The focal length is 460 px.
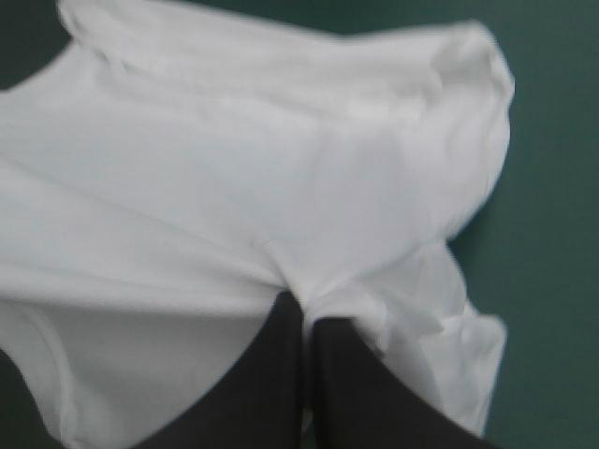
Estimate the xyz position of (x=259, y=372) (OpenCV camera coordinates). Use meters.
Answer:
(-0.007, 0.030, 0.081)

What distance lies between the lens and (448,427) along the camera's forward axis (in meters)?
0.064

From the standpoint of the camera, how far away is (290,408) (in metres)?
0.073

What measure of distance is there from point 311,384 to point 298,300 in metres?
0.019

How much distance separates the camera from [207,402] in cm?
7.2

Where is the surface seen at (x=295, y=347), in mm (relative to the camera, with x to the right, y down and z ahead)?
(-1, 29, 92)

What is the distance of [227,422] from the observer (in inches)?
2.58

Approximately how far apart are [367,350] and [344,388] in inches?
0.57

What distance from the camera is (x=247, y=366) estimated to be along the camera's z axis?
0.273 ft

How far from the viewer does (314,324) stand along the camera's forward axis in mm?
101

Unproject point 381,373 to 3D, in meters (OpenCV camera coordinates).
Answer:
(0.014, 0.030, 0.081)

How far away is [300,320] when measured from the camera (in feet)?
0.334

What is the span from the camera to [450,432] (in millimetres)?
63

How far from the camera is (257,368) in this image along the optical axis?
8.2cm
